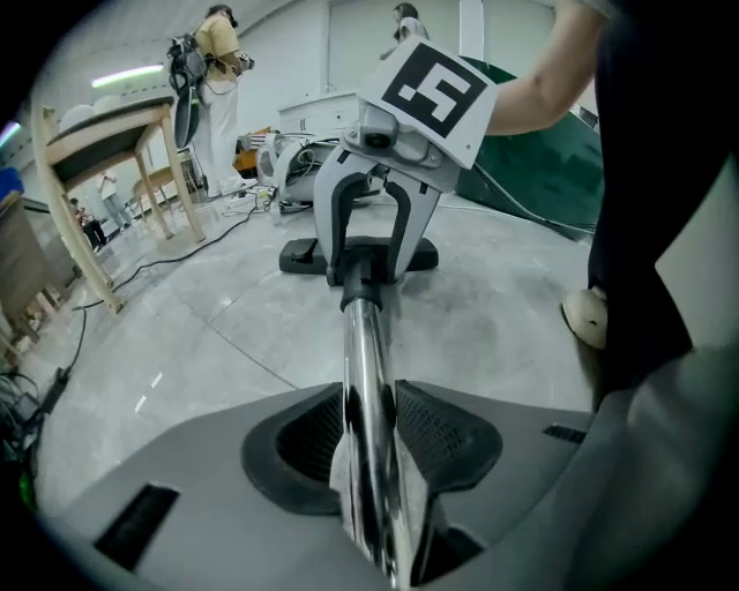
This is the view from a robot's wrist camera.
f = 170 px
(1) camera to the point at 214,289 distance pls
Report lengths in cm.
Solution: 24 cm
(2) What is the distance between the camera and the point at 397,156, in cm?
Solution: 12 cm
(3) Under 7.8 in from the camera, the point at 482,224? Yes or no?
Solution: no
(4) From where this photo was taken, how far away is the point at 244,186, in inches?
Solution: 40 in
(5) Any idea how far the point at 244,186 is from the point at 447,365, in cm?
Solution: 161 cm
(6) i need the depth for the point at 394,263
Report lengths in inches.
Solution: 7 in
